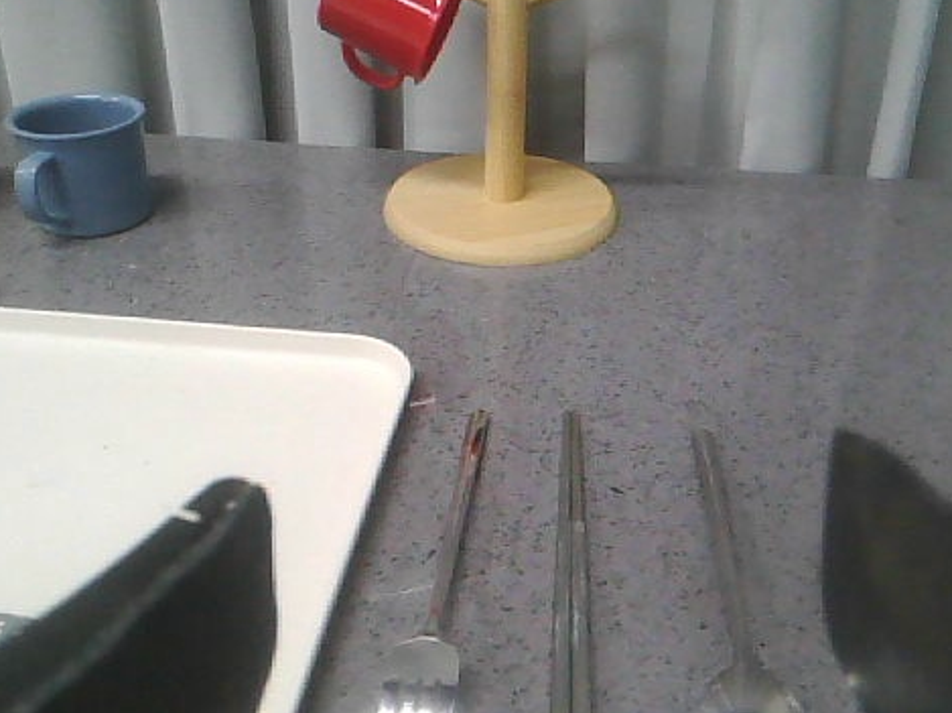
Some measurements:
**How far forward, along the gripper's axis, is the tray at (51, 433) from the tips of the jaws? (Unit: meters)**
0.279 m

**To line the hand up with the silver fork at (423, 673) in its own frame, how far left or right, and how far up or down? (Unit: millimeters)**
40 mm left; 164 mm down

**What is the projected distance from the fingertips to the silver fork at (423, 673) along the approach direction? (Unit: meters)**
0.158 m

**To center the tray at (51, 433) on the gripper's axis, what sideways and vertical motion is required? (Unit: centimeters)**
21.2 cm left; 14.6 cm down

